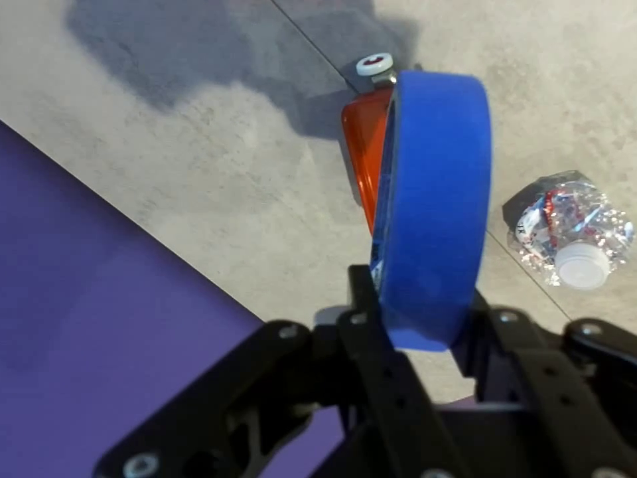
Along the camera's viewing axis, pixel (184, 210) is 39 cm out.
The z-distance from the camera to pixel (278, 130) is 33 cm.
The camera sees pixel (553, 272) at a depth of 33 cm.
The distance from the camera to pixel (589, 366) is 12 cm.
